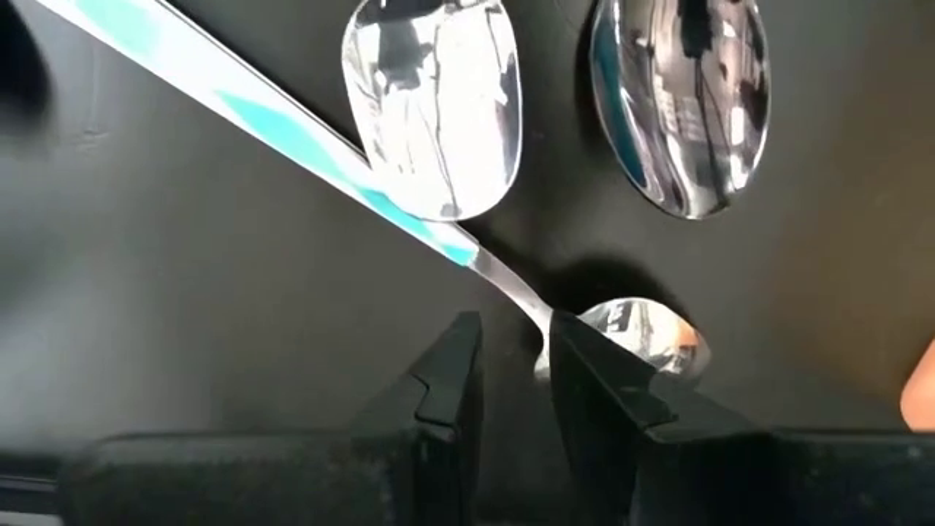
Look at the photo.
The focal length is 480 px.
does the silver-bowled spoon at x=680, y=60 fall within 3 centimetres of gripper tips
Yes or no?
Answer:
no
